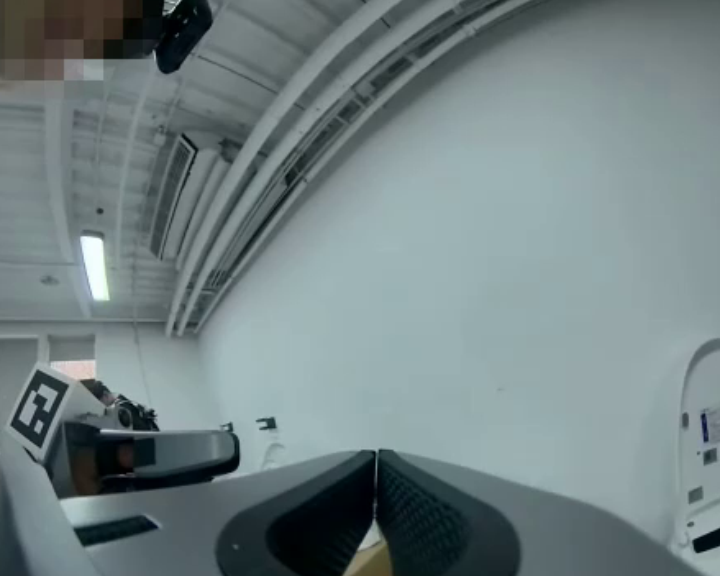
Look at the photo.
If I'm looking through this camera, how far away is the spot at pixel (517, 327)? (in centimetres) 73.9
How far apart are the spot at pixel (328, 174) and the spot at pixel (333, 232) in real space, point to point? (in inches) 17.3
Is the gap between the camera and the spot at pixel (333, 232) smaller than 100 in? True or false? True.
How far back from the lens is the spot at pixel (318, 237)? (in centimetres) 157.3
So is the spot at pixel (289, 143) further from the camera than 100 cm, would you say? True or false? True.
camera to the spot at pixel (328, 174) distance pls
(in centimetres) 160.7
